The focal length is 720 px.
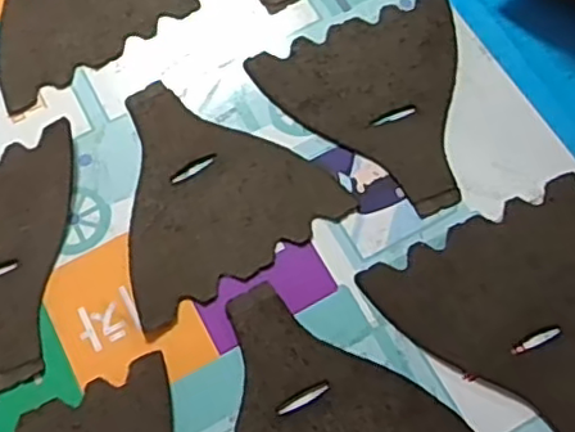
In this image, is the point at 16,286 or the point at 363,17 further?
the point at 363,17

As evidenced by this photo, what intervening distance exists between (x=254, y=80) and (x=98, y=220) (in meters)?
0.125

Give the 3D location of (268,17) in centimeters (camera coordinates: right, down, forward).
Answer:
(-1.2, -12.5, 44.9)

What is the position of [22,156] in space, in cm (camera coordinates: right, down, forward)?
(-15.4, -3.5, 41.5)

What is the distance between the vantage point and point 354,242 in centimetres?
40.1

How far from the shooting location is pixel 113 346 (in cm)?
38.0

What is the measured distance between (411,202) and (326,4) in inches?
5.50

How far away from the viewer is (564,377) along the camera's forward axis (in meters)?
0.374

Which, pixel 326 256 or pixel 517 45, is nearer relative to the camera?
pixel 326 256

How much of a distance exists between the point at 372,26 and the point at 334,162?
0.313ft

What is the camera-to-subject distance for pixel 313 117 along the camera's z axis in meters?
0.425

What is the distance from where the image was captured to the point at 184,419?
366 mm

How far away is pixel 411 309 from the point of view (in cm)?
38.5

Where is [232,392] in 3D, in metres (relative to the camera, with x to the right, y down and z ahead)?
(-0.028, 0.089, 0.371)

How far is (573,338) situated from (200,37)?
0.897 ft

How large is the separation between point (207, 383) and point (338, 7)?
0.791 feet

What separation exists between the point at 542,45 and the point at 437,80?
7.4 cm

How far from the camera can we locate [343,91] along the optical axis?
43.1 centimetres

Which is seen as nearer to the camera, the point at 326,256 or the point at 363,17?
the point at 326,256

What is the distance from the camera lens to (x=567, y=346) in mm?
380

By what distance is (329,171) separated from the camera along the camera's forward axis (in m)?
0.415
